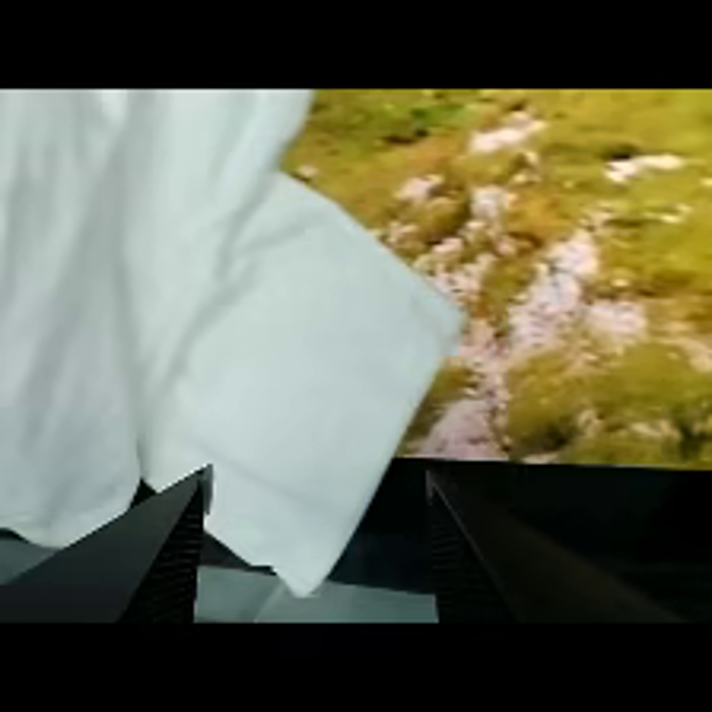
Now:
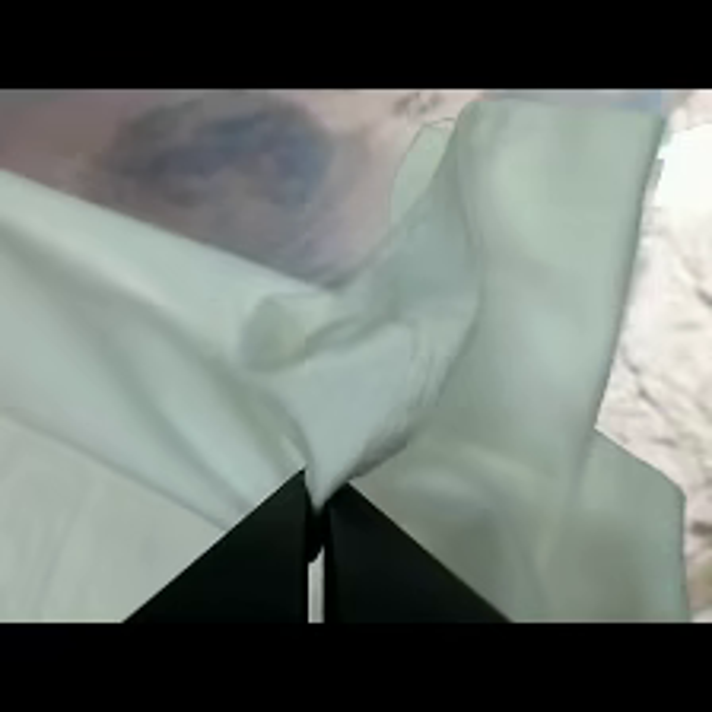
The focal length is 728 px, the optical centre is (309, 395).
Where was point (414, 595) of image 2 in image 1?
on the gripper
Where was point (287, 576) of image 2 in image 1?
on the gripper
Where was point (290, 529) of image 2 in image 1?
on the gripper
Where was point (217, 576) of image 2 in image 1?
on the gripper
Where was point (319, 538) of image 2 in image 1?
on the gripper
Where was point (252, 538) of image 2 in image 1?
on the gripper
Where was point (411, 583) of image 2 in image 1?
on the gripper
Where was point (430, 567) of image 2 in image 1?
on the gripper
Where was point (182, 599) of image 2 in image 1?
on the gripper
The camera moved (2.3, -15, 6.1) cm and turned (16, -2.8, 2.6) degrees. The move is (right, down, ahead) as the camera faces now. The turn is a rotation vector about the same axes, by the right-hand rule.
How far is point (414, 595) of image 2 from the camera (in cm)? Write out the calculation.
In image 1: it moves with the camera, so can't triangulate
Estimated depth ~ 10.7 cm
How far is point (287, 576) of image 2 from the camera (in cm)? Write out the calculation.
In image 1: it moves with the camera, so can't triangulate
Estimated depth ~ 11.5 cm
